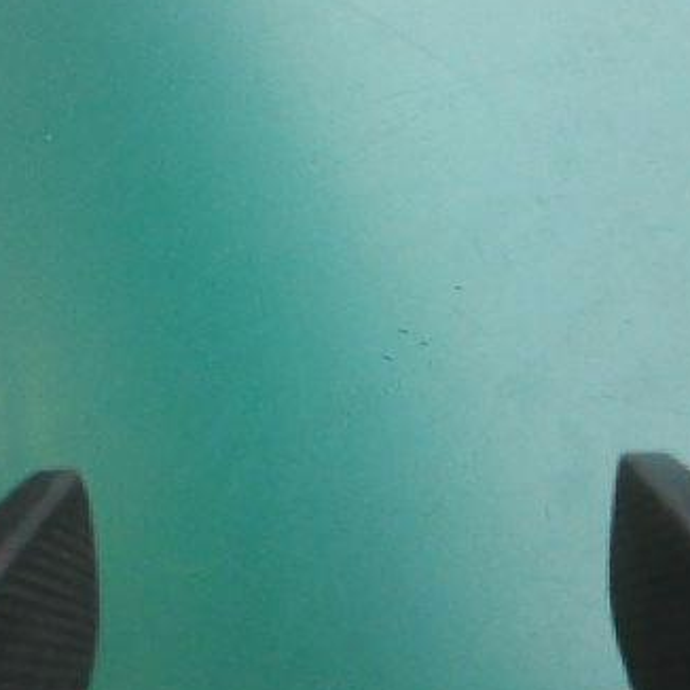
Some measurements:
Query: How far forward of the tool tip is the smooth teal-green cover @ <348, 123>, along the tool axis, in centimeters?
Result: 37.5 centimeters
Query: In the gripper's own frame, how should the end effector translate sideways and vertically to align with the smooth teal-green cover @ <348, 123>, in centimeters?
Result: right 0.6 centimeters / down 4.0 centimeters
